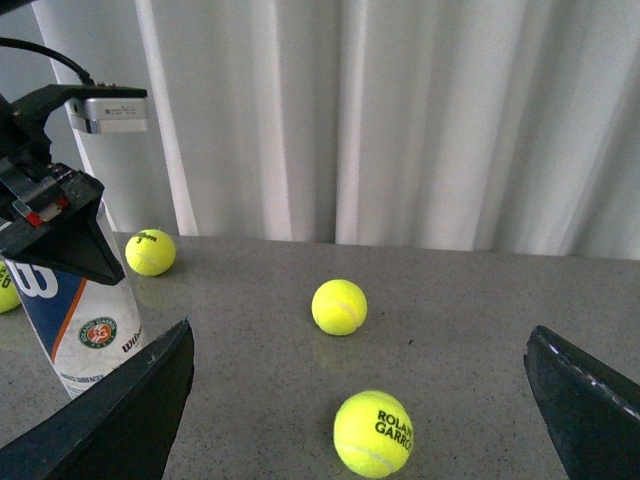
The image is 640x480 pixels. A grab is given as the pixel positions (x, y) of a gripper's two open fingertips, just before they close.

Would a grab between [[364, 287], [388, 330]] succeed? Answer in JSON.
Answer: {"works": false, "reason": "misses"}

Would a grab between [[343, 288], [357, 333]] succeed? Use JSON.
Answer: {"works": true}

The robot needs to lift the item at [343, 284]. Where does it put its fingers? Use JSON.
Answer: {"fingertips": [[308, 312], [369, 306]]}

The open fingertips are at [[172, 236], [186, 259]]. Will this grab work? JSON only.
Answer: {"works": false, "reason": "slips"}

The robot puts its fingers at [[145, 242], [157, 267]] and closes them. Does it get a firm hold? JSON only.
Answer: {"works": true}

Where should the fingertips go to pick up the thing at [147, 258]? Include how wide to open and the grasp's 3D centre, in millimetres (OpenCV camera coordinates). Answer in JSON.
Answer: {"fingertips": [[120, 260], [177, 241]], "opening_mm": 87, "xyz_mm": [-256, 8, 597]}

